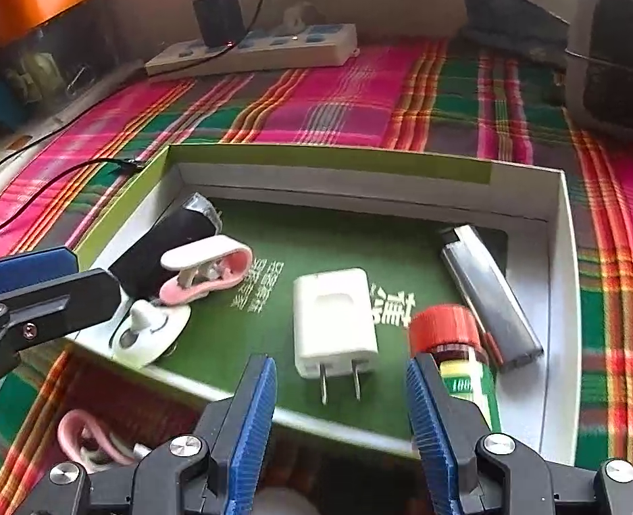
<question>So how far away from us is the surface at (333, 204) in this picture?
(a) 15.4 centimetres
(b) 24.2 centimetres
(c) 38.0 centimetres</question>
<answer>(b)</answer>
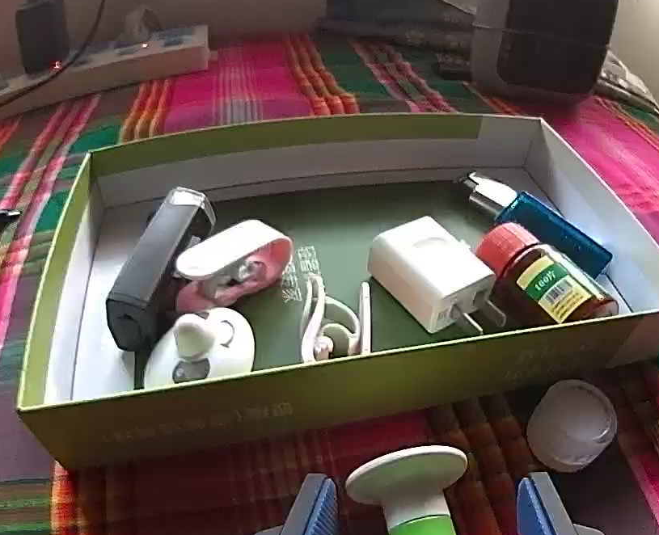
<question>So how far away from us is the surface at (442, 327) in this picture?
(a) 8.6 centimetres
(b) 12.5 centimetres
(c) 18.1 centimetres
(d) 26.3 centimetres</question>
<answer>(c)</answer>
